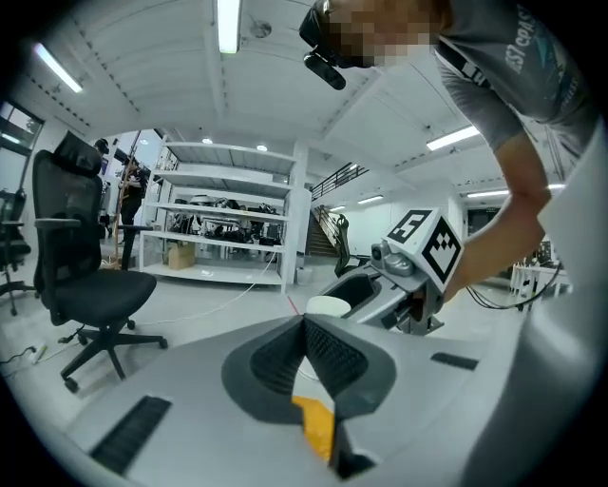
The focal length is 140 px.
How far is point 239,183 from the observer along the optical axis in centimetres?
187.2

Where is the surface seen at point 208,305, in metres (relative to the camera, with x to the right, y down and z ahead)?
(-0.990, 0.656, 1.278)

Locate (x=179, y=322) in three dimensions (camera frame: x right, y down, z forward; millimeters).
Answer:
(-1021, 656, 871)

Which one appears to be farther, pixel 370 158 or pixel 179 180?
pixel 370 158

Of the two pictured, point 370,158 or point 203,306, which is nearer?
point 203,306

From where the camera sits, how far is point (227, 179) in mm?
1725

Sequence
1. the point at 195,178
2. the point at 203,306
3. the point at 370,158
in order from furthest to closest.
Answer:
the point at 370,158, the point at 195,178, the point at 203,306

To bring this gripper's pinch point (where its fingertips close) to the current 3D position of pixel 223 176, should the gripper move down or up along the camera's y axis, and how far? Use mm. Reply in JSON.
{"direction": "up", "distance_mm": 951}

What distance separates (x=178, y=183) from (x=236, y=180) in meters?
1.10

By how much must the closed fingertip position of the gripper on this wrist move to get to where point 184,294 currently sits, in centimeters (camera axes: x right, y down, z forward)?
(-139.8, 54.7, 124.5)

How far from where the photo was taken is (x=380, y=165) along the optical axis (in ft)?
10.46

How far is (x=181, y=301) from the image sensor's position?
3.955 ft

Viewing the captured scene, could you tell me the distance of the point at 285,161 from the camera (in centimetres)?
207.6

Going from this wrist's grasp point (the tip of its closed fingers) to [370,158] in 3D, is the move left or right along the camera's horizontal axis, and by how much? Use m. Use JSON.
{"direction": "right", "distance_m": 1.684}

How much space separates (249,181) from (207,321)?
1730 millimetres

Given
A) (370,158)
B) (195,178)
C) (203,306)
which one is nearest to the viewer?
(203,306)

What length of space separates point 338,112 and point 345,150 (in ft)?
3.12

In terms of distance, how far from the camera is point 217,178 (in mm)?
1681

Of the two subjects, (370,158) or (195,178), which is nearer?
(195,178)

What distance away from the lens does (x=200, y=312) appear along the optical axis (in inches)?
44.14

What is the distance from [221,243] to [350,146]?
3252mm

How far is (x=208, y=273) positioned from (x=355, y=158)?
367.2 cm

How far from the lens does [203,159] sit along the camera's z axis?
6.330 ft

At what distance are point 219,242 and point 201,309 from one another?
842mm

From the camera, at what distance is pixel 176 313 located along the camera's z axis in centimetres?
97.8

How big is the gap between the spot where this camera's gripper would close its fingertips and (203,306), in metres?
1.63

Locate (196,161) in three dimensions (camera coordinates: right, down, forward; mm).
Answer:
(-1854, -1431, 1950)
